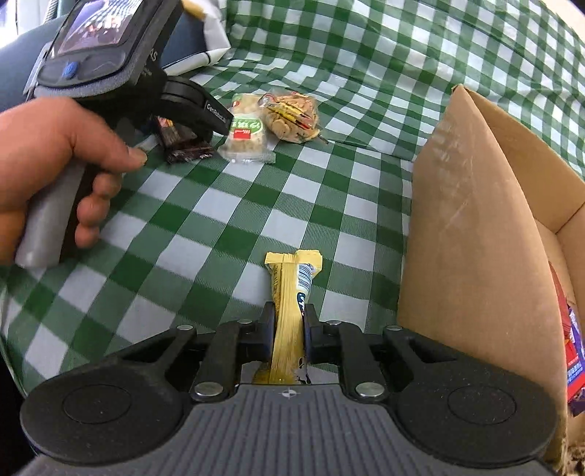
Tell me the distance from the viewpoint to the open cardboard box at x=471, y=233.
approximately 12.9 cm
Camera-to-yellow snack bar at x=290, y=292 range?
approximately 14.1 cm
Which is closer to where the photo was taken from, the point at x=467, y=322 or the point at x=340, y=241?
the point at x=467, y=322
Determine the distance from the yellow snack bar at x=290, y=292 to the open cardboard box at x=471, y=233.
approximately 10.7 cm
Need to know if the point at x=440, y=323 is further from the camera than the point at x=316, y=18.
no
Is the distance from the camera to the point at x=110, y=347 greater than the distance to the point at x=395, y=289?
no
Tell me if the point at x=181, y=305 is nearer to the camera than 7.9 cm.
no
